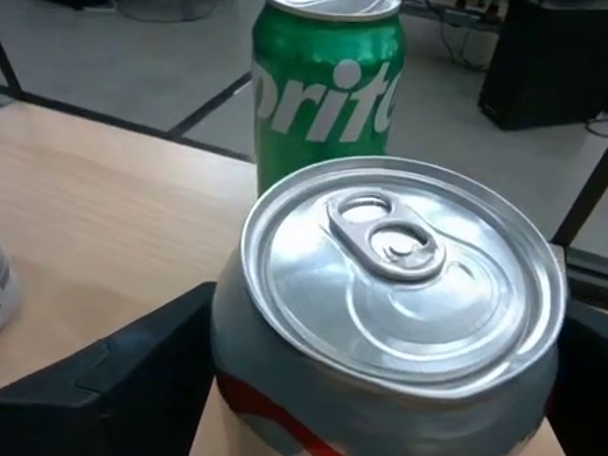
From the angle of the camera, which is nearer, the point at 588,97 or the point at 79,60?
the point at 588,97

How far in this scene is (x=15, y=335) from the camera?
0.651ft

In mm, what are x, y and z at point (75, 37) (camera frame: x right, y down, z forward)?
(-1266, -1062, 2549)

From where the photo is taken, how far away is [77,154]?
0.299 metres

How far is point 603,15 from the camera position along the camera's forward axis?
176.9 cm

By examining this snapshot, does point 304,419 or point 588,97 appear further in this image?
point 588,97

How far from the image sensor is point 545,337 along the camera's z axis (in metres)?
0.069

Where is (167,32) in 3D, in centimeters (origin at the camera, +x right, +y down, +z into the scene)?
(-79.8, -115.4, 266.3)

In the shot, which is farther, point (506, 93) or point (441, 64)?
point (441, 64)

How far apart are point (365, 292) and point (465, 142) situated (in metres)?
2.062

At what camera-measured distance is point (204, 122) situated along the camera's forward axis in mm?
1944

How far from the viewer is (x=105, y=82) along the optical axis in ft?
7.131

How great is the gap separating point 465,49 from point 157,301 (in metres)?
2.834

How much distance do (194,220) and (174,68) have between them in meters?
2.294

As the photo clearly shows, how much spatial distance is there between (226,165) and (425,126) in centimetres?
191.9

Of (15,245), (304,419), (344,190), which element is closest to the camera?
(304,419)

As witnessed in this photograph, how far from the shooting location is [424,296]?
73 mm

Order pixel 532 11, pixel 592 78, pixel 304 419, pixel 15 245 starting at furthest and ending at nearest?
pixel 592 78, pixel 532 11, pixel 15 245, pixel 304 419

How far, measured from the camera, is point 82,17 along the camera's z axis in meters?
2.778

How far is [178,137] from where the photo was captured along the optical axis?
1842 mm

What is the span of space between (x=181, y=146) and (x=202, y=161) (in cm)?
2.4

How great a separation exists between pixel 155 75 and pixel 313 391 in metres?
2.424

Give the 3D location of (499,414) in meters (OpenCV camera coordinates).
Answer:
(0.031, 0.029, 0.067)
